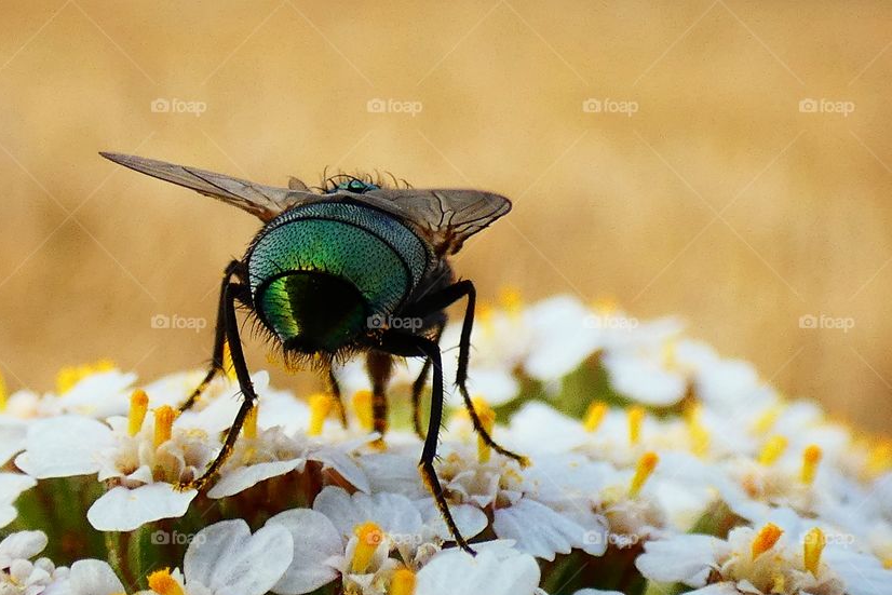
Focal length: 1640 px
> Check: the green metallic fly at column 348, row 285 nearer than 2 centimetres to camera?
no
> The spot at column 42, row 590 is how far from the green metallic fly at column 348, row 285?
approx. 8 millimetres
